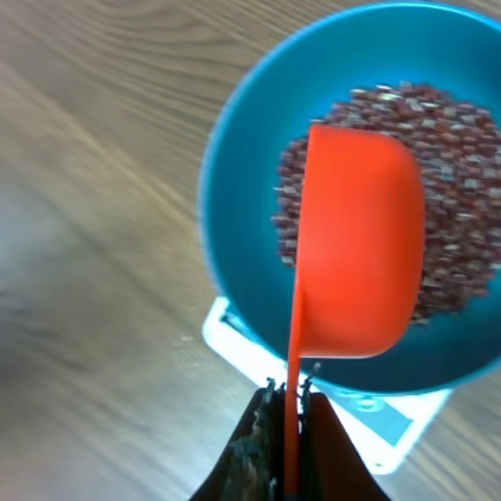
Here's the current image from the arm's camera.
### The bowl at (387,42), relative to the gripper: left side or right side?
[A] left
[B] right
B

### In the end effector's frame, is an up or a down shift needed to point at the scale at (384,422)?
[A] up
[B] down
B

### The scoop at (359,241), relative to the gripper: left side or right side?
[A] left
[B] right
B

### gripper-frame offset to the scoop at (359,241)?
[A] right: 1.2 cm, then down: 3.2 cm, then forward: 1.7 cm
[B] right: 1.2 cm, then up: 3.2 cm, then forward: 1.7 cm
B

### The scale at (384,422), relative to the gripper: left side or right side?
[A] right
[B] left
A

